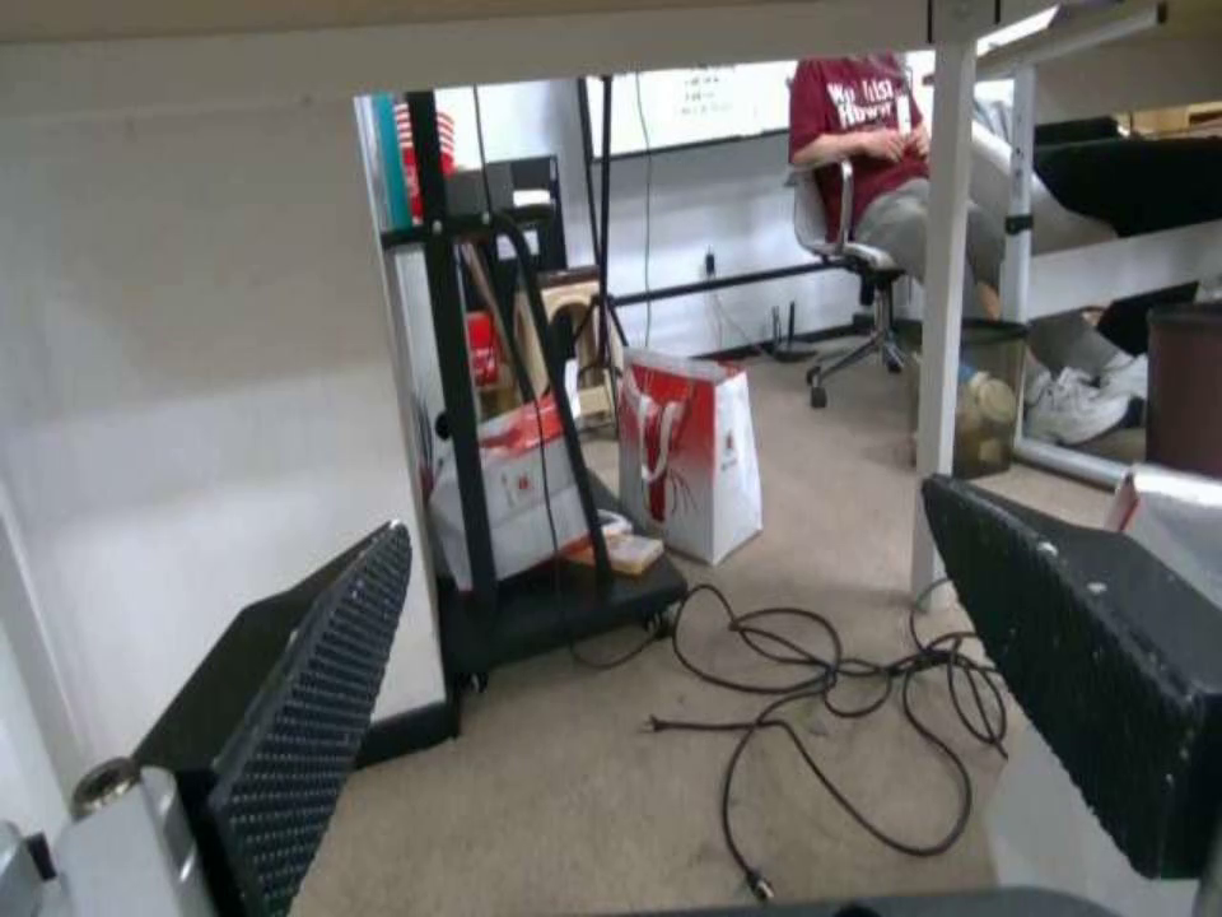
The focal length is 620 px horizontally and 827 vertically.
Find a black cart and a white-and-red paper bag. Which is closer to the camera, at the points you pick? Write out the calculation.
Black cart: at (474, 510), depth ≈ 99.1 cm
White-and-red paper bag: at (688, 451), depth ≈ 126.7 cm
Depths: 99.1 < 126.7
Closer: black cart
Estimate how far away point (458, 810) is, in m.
0.788
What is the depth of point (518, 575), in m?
1.134
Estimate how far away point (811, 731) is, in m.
0.833
